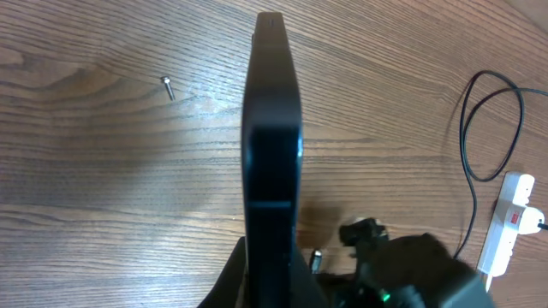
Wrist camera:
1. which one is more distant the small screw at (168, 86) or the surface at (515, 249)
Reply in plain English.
Seen from the camera, of the small screw at (168, 86) and the surface at (515, 249) the further one is the surface at (515, 249).
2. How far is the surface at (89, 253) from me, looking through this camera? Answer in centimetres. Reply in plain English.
The surface at (89, 253) is at a depth of 25.9 centimetres.
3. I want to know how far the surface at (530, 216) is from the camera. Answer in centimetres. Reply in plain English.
Relative to the camera, the surface at (530, 216) sits at a depth of 49.0 centimetres.
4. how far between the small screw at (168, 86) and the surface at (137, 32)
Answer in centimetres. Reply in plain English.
The 3D distance between the small screw at (168, 86) and the surface at (137, 32) comes to 5.1 centimetres.
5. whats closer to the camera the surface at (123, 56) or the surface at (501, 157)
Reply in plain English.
Comparing how far the surface at (123, 56) and the surface at (501, 157) are from the camera, the nearer is the surface at (123, 56).
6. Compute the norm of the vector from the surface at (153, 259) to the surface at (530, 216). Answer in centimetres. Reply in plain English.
The vector from the surface at (153, 259) to the surface at (530, 216) has a length of 61.5 centimetres.
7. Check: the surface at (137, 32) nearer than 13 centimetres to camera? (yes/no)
no
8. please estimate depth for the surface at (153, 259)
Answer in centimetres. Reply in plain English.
The surface at (153, 259) appears at a camera distance of 28.5 centimetres.
